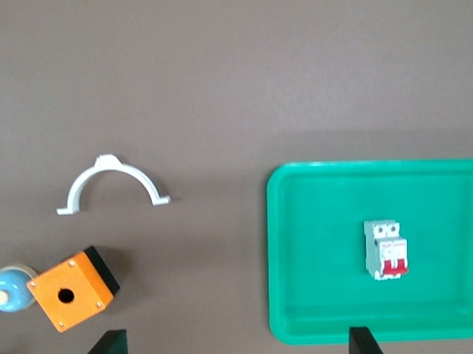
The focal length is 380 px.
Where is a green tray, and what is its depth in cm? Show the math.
Location: (448, 203)
Opposite edges: (386, 162), (389, 340)
Apparent size = √((389 - 386)² + (340 - 162)²) = 178 px
Actual size ≈ 26.1 cm
Depth = focal length × actual size / apparent size = 380 × 26.1 / 178 = 55.7 cm
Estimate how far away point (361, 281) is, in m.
0.558
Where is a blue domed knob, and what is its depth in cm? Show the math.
Location: (9, 294)
Opposite edges: (11, 265), (11, 311)
Apparent size = 311 - 265 = 46 px
Actual size ≈ 6.2 cm
Depth = focal length × actual size / apparent size = 380 × 6.2 / 46 = 51.2 cm
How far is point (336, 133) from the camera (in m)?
0.520
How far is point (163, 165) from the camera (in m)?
0.520
